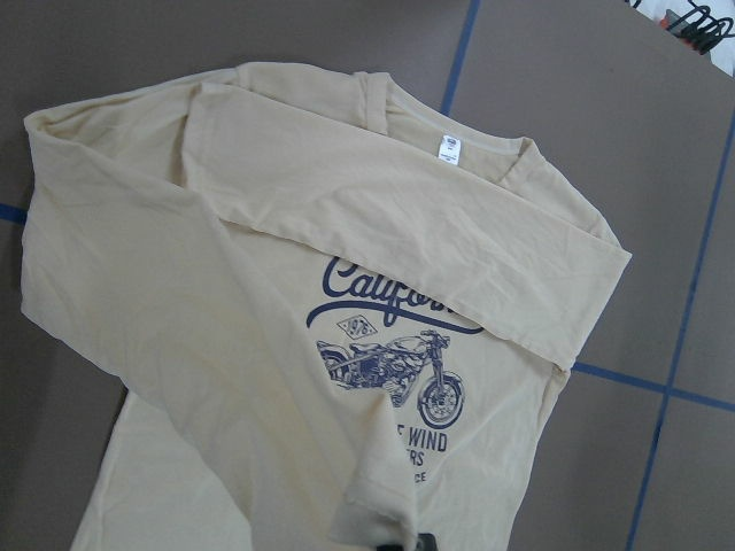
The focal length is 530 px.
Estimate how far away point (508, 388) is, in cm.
54.0
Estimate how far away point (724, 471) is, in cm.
70.2
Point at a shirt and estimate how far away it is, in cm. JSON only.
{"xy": [231, 346], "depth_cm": 27.3}
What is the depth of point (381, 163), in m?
0.471
